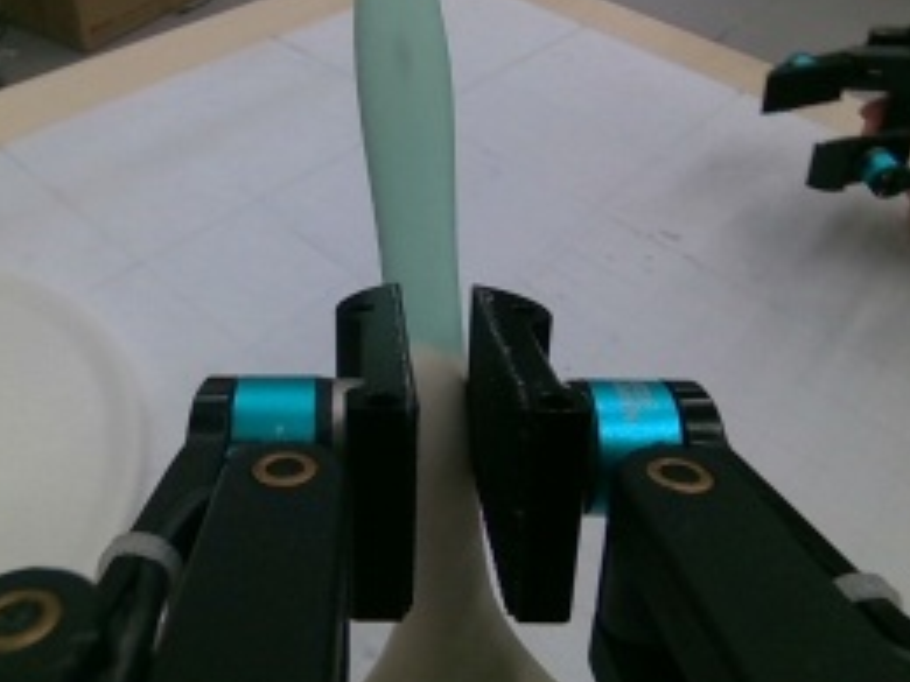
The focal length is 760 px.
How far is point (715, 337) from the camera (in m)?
0.35
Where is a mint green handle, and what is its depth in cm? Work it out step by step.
Location: (404, 61)
Edges: (366, 148), (454, 140)
Size in pixels = √((454 - 366)² + (148 - 140)²) = 88 px
Actual size ≈ 1.5 cm
Distance = focal length · actual size / size in pixels = 760 · 1.5 / 88 = 13.0 cm
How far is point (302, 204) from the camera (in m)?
0.39
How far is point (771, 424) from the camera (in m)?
0.31
